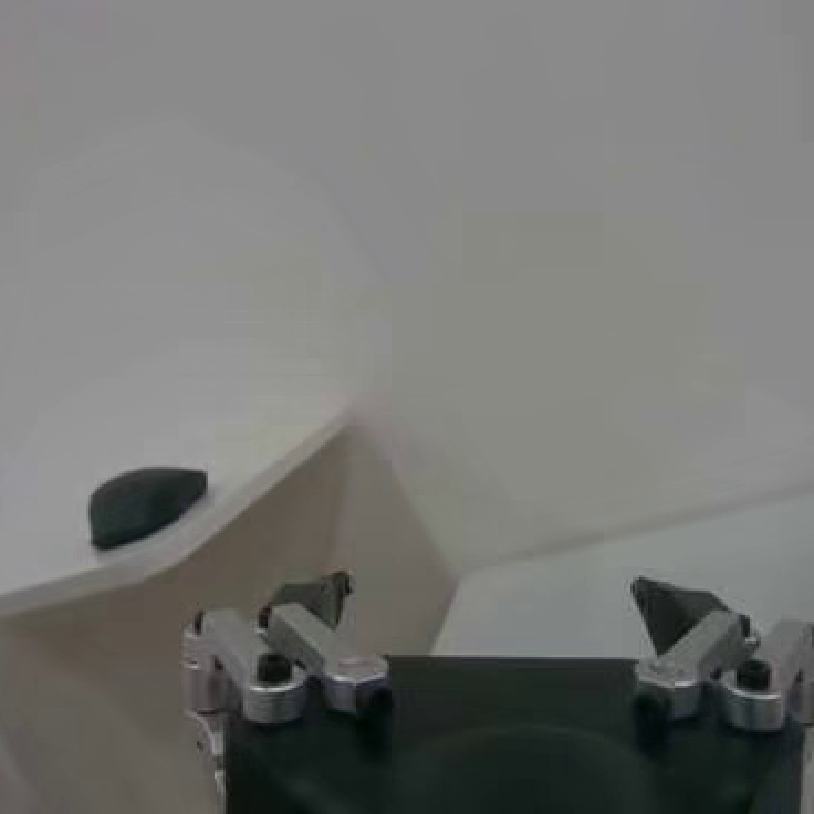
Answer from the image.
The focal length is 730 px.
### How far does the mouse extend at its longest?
88 mm.

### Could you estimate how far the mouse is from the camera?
487 mm.

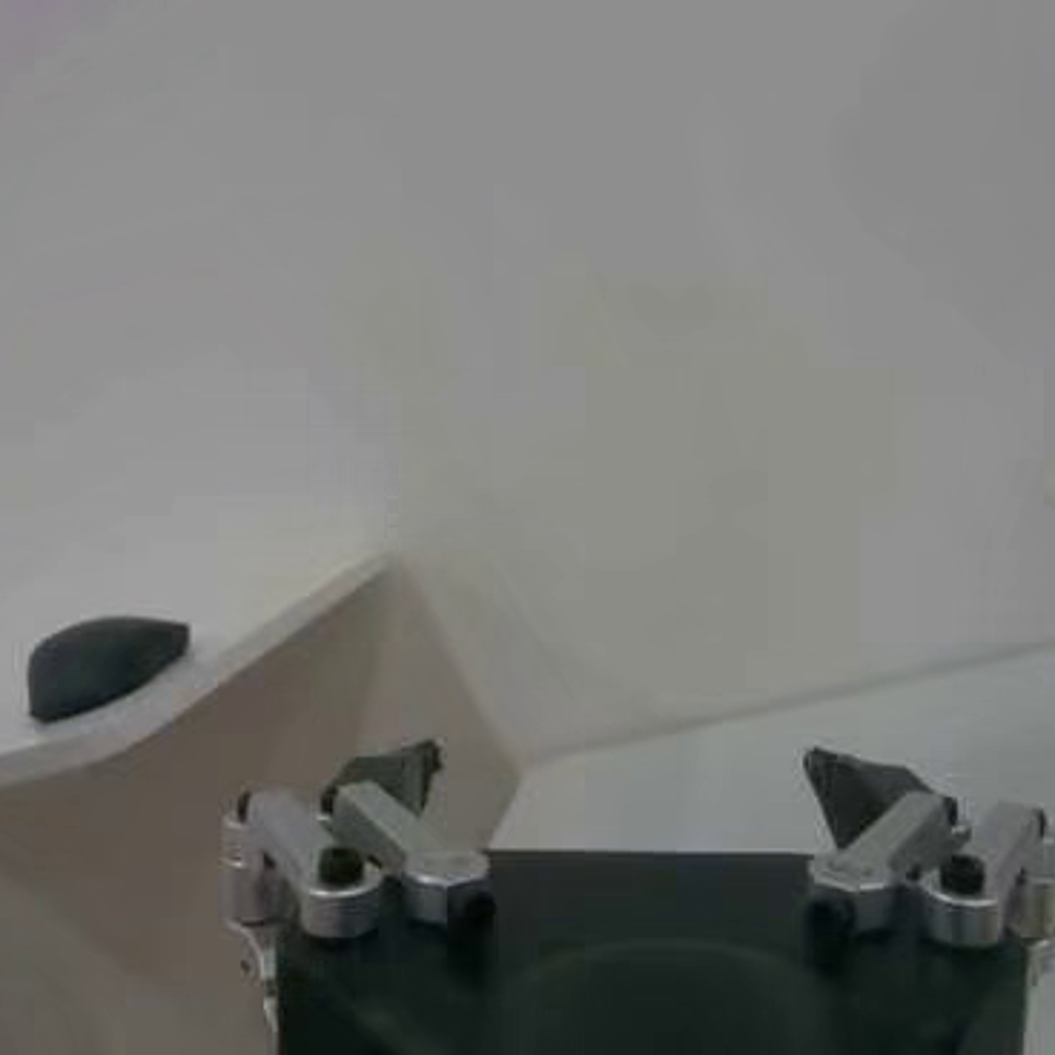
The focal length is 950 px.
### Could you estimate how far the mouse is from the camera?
487 mm.

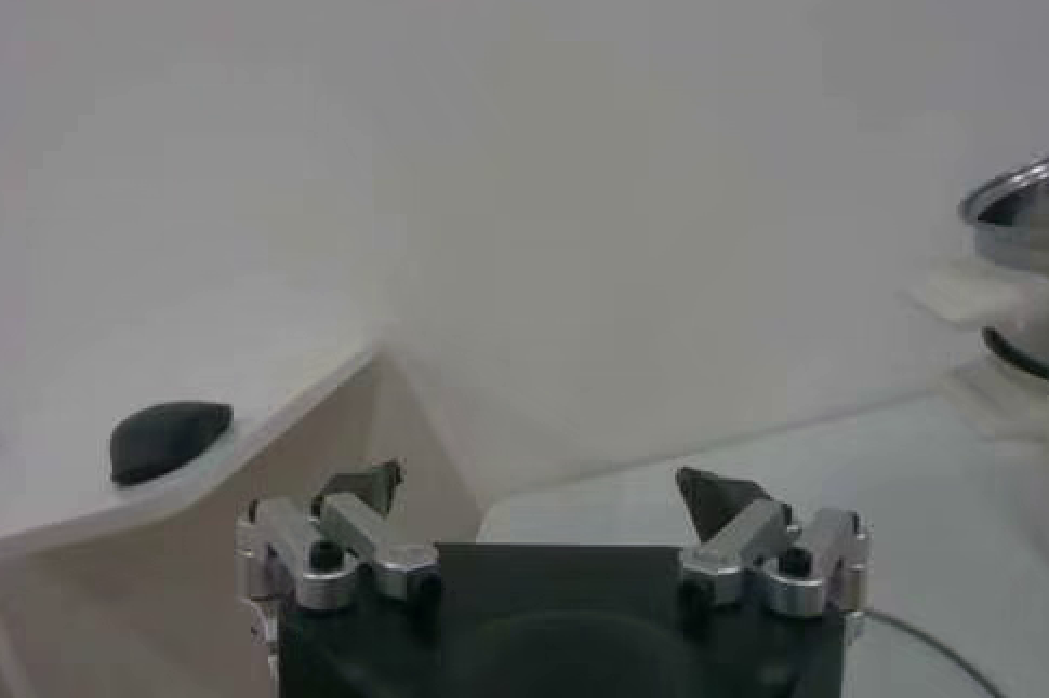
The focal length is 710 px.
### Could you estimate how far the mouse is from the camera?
475 mm.

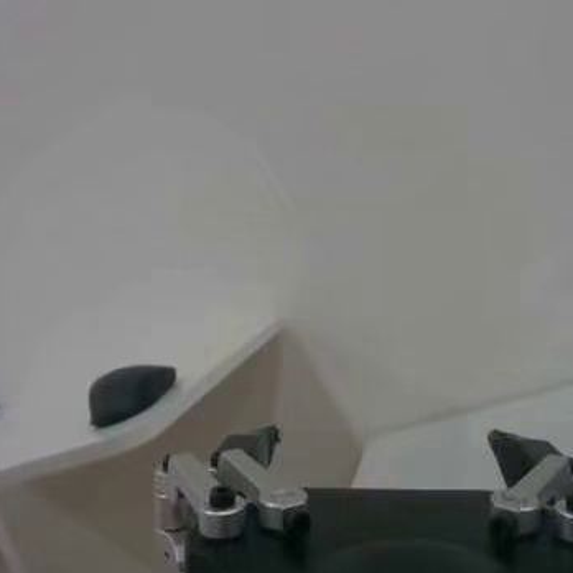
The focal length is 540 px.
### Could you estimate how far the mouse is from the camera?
487 mm.

